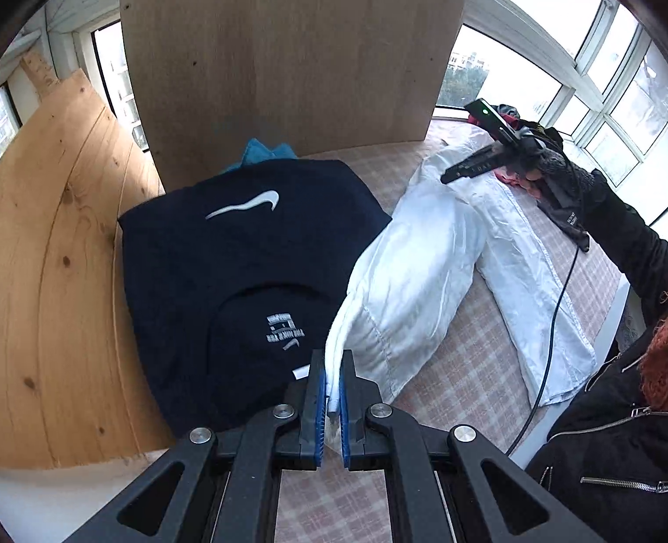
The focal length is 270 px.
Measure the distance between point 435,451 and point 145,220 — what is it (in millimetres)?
286

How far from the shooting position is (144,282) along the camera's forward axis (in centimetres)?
19.6

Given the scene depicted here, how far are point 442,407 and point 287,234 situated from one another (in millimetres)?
300

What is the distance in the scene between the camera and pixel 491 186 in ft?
1.49

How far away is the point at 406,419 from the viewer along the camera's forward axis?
2.70 inches

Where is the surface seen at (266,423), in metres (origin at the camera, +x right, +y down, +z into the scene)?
(-0.019, 0.043, 0.067)

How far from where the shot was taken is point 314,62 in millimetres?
300

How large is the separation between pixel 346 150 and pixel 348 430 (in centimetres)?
48.8

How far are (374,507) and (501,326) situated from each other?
0.34 meters

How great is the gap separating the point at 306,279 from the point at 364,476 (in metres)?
0.26

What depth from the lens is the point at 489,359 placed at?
358 mm

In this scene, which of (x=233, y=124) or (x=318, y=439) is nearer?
(x=318, y=439)

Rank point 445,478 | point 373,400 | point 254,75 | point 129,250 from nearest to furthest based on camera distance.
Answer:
point 445,478
point 373,400
point 129,250
point 254,75

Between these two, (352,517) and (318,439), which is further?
(352,517)

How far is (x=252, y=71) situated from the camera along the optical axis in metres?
0.27

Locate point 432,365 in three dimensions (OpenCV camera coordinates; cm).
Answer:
(13.8, 13.0, 34.2)

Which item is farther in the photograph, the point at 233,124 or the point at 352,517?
the point at 233,124

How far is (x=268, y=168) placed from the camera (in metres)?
0.26

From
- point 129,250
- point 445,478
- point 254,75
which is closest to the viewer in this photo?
point 445,478

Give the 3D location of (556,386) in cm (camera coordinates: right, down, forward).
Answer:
(37.3, 18.4, 30.5)

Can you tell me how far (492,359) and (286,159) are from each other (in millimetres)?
407

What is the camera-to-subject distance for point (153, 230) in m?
0.21

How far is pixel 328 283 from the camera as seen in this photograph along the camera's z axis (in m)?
0.22
